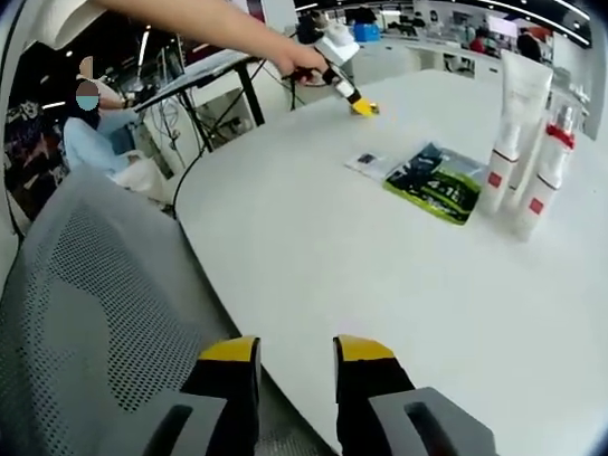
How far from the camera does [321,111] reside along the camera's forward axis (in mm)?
510

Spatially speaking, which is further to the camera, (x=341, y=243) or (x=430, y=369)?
(x=341, y=243)

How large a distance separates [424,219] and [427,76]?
82.7cm

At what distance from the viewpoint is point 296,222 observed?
0.885 ft

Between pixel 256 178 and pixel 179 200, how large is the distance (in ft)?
0.475

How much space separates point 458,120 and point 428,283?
42.9cm

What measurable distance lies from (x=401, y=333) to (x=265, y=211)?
210mm

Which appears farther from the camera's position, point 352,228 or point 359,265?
point 352,228

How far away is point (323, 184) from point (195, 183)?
23.8cm

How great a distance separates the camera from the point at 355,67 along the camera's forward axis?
245.7 centimetres

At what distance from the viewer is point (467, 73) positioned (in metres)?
2.900

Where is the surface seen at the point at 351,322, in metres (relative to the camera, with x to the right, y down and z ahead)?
(0.039, 0.076, 0.178)

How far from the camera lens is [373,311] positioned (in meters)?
0.181

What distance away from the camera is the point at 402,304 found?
17.9cm

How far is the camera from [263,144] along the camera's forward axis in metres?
0.435

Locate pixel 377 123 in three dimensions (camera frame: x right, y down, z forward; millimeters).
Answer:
(145, -206, 419)

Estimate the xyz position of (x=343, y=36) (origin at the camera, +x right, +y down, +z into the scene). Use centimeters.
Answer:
(7.2, -33.5, 30.8)

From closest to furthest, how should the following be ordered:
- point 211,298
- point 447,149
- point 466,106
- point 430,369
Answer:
1. point 430,369
2. point 211,298
3. point 447,149
4. point 466,106

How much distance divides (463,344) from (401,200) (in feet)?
0.574

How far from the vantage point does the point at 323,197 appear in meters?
0.292

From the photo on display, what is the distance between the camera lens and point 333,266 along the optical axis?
0.721 feet

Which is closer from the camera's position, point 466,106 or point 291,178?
point 291,178

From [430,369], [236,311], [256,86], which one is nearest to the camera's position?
[430,369]
